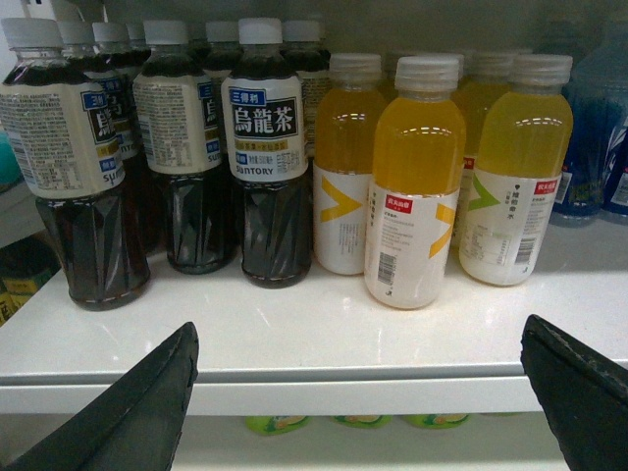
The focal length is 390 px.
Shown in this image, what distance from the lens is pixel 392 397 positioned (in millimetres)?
273

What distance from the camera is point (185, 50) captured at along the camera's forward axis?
0.30m

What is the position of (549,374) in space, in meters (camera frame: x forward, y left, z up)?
(0.087, -0.052, -0.030)

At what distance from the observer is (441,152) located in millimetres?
264

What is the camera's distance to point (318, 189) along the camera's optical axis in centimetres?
32.5

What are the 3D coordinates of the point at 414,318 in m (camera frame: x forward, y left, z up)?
(0.303, -0.075, -0.061)

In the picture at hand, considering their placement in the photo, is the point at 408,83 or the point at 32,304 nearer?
the point at 408,83

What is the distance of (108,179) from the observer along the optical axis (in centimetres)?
28.5

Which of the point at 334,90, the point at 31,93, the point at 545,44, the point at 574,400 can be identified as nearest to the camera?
the point at 574,400

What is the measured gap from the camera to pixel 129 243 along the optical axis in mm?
316

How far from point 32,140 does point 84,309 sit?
0.450 ft

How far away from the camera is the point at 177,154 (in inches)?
12.12

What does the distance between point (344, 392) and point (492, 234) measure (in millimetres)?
177

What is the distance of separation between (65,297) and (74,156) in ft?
0.44

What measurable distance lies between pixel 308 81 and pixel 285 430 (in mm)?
413

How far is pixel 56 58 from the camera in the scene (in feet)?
0.83

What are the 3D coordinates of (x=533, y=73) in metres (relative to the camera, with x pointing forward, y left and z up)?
(0.277, -0.154, 0.119)

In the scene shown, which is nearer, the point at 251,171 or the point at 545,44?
the point at 251,171

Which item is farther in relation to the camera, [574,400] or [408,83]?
[408,83]

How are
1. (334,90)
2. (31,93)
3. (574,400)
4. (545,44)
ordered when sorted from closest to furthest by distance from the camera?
(574,400)
(31,93)
(334,90)
(545,44)

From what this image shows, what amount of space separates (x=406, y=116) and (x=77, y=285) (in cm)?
28.0

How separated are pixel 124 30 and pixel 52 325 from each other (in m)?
0.26

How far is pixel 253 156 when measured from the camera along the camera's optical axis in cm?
28.9
